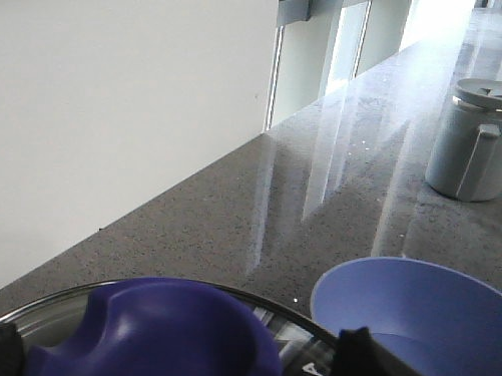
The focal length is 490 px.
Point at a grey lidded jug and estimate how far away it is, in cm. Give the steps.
Position in the image: (468, 141)
Edge pixels: (462, 79), (462, 201)
Apparent size = 201 - 79 = 122 px
Physical size ≈ 14.2 cm
Depth = focal length * physical size / apparent size = 490 * 14.2 / 122 = 57.0 cm
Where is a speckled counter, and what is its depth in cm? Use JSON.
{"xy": [263, 221], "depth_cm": 54.4}
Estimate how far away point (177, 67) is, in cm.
52.3
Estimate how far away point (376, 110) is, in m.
0.855
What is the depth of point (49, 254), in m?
0.468
